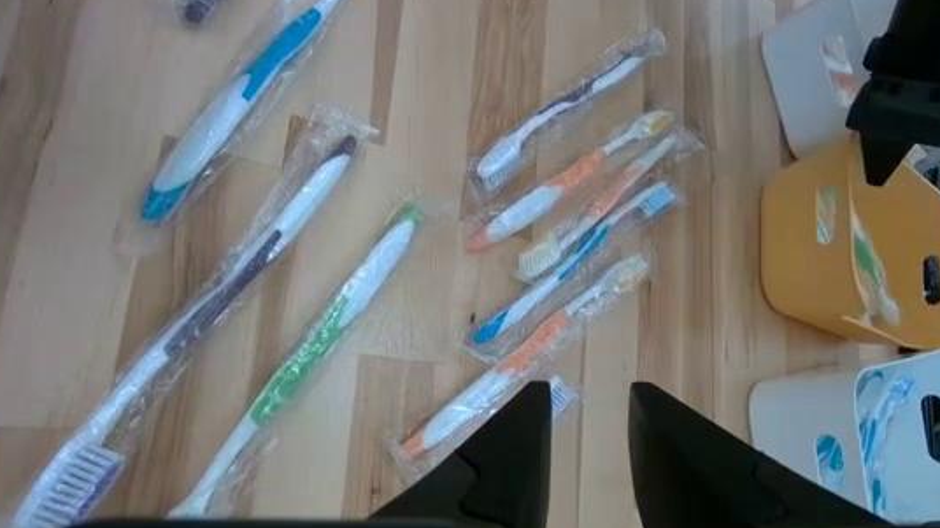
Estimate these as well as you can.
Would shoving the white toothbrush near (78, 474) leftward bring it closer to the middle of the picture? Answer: no
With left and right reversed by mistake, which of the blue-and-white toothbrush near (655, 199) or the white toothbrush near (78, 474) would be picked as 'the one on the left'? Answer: the blue-and-white toothbrush
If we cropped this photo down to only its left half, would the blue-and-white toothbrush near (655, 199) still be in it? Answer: no
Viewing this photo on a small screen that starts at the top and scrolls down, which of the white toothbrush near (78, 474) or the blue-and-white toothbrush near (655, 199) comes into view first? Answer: the blue-and-white toothbrush
